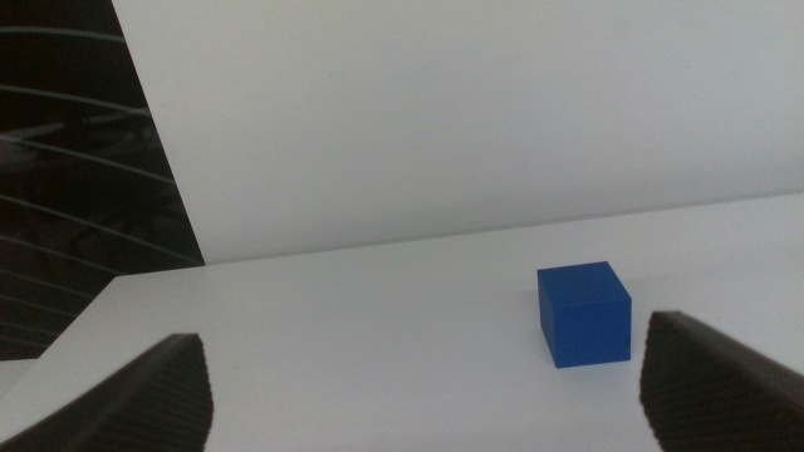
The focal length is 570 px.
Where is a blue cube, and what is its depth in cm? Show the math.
Position in the image: (584, 299)
Opposite edges: (581, 265), (591, 363)
Size in pixels = √((591 - 581)² + (363 - 265)²) = 99 px
Real size ≈ 6.7 cm
Depth = focal length × real size / size in pixels = 570 × 6.7 / 99 = 38.6 cm
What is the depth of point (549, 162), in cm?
60.9
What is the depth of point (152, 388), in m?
0.096
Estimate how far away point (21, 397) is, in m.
0.452
